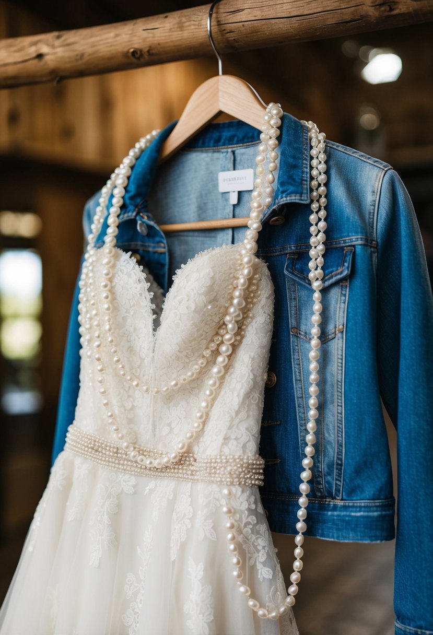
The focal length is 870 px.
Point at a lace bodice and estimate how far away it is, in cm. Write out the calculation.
Pixel: (179, 355)
Endpoints: (159, 448), (202, 252)
Size in pixels = √((202 - 159)² + (448 - 252)²) = 201 px
True size ≈ 23.6 cm
Distance from the camera = focal length · true size / size in pixels = 870 · 23.6 / 201 = 102.1 cm
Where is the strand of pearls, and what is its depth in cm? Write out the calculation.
Pixel: (313, 388)
Endpoints: (264, 616), (324, 137)
Size in pixels = √((324 - 264)² + (616 - 137)²) = 483 px
True size ≈ 55.5 cm
Distance from the camera = focal length · true size / size in pixels = 870 · 55.5 / 483 = 100.0 cm
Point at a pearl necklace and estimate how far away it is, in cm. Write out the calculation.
Pixel: (226, 328)
Endpoints: (261, 617), (268, 106)
Size in pixels = √((268 - 261)² + (617 - 106)²) = 511 px
True size ≈ 59.8 cm
Distance from the camera = focal length · true size / size in pixels = 870 · 59.8 / 511 = 101.8 cm
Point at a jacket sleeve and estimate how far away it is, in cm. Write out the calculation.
Pixel: (72, 352)
Endpoints: (53, 461), (97, 192)
Size in pixels = √((97 - 53)² + (461 - 192)²) = 273 px
True size ≈ 37.4 cm
Distance from the camera = focal length · true size / size in pixels = 870 · 37.4 / 273 = 119.2 cm
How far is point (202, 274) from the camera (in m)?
1.00
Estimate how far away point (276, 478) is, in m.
1.04
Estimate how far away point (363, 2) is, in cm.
100.2
